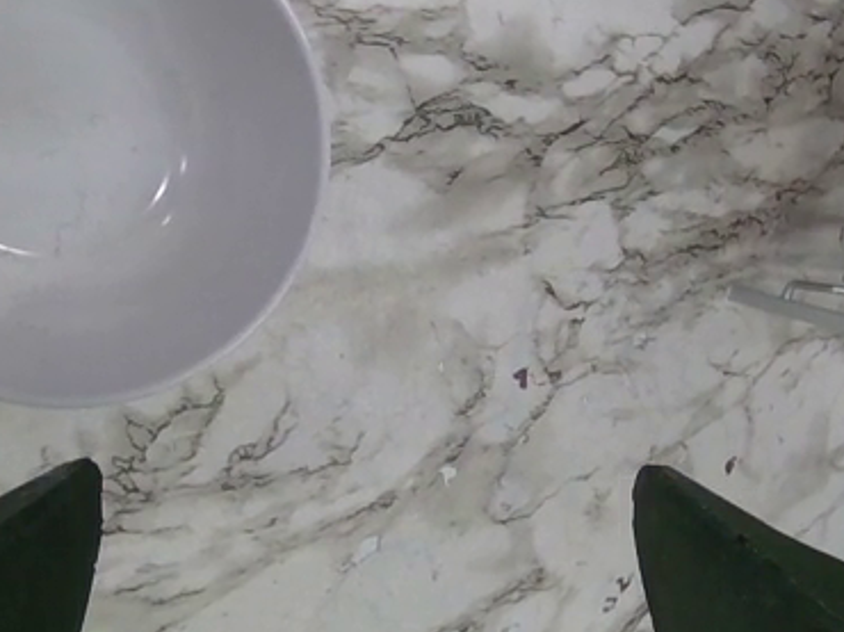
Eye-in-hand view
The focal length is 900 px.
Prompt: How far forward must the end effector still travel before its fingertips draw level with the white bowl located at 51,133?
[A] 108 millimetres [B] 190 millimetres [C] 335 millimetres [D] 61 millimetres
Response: [A]

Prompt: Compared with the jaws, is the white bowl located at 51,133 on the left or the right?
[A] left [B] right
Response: [A]

